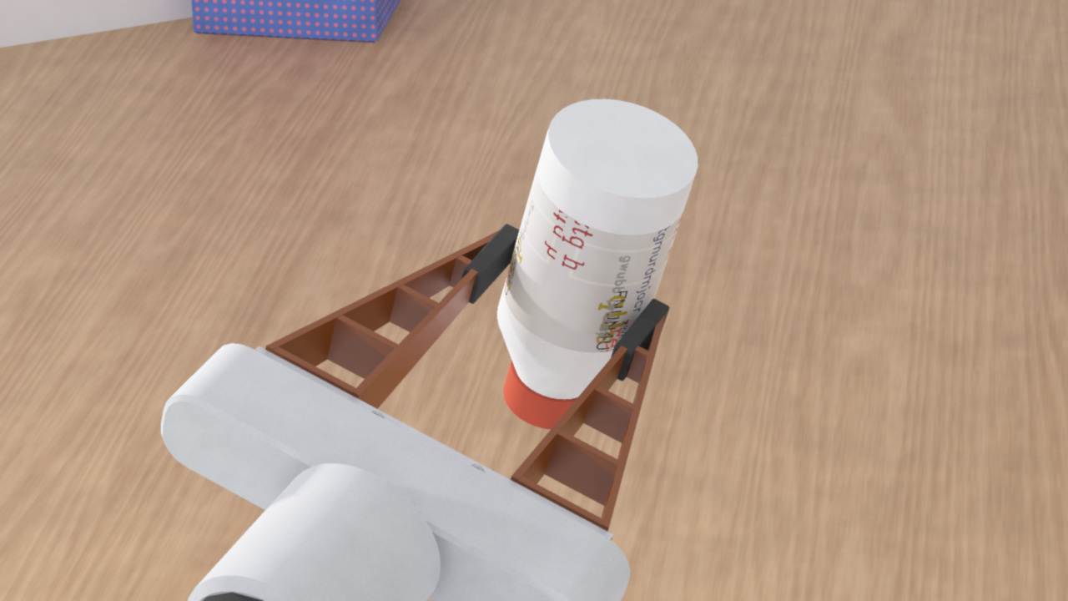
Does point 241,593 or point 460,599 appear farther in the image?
point 460,599

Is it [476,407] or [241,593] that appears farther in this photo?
[476,407]

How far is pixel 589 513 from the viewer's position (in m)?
0.790

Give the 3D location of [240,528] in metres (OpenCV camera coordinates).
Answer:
(-0.255, 0.198, 2.373)

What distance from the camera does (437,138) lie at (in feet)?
10.272

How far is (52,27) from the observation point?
3414 millimetres

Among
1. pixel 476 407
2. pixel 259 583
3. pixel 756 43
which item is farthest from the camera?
pixel 756 43

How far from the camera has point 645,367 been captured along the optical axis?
33.39 inches

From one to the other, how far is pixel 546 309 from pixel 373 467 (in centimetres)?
10.9

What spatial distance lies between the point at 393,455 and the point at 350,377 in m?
1.839

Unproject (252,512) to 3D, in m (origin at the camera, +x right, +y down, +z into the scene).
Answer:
(-0.247, 0.186, 2.398)

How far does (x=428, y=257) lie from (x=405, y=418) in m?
0.344

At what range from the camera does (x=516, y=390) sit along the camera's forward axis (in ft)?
2.970

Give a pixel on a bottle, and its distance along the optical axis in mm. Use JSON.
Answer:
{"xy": [589, 248], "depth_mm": 845}

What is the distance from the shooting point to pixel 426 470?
78.3cm

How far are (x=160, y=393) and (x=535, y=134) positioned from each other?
70.9 cm

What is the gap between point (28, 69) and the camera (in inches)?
131.11

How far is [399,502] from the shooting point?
75.8 centimetres
